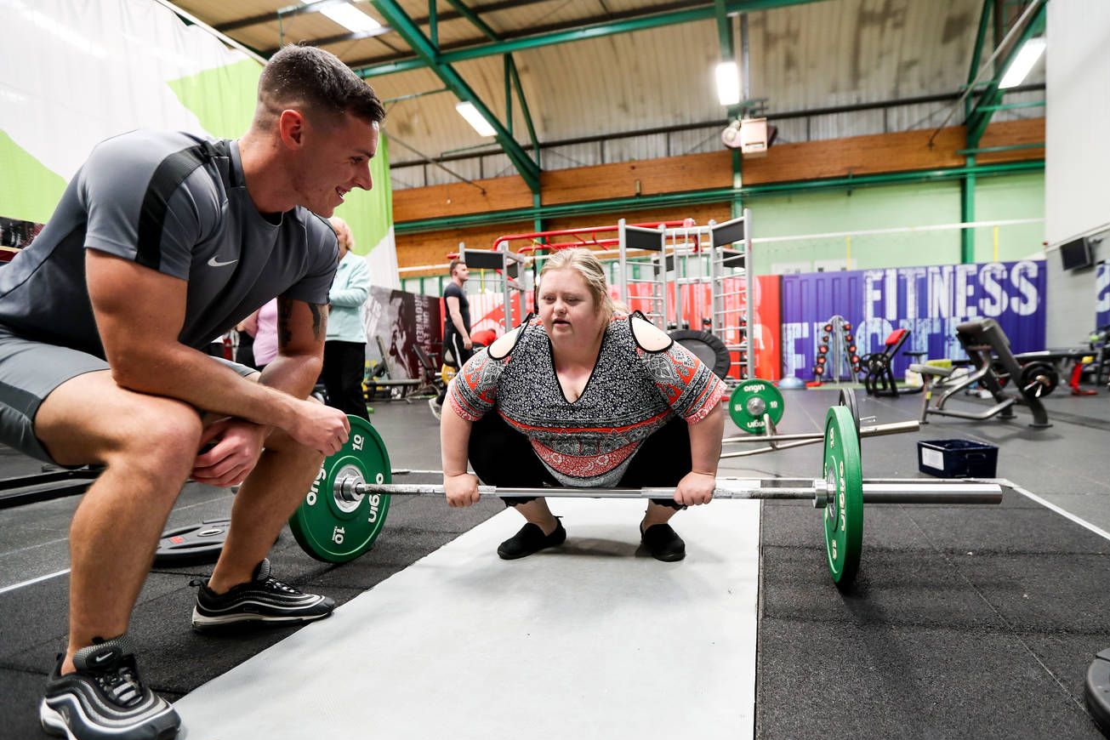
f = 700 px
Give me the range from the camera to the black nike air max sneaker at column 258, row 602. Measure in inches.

About 62.6 in from the camera.

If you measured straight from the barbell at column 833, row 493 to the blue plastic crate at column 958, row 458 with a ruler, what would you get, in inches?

About 50.9 in.

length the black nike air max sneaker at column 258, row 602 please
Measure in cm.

I make the black nike air max sneaker at column 258, row 602 about 31.3 cm.

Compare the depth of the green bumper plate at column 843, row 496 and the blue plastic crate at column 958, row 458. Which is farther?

The more distant is the blue plastic crate.

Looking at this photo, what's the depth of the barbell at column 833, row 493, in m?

Depth: 1.738 m.

